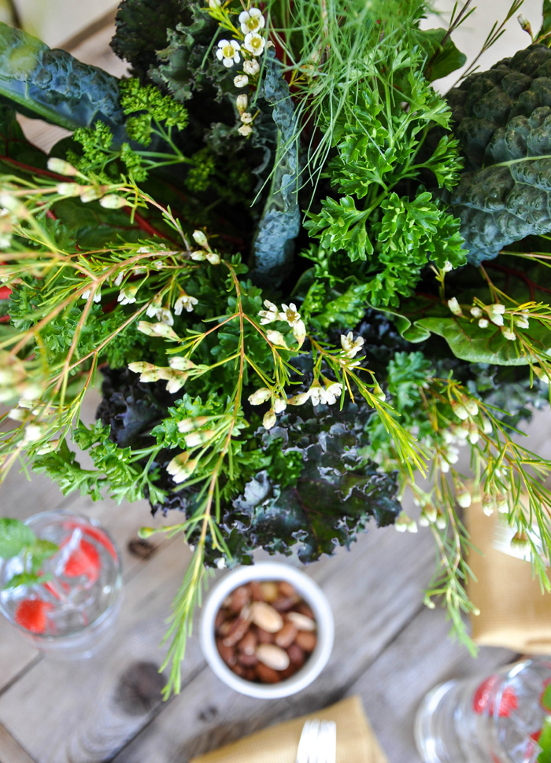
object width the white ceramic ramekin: 9.1 centimeters
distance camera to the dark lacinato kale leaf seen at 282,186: 35.7 centimeters
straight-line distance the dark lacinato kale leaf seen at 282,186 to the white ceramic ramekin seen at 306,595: 30.1 centimeters
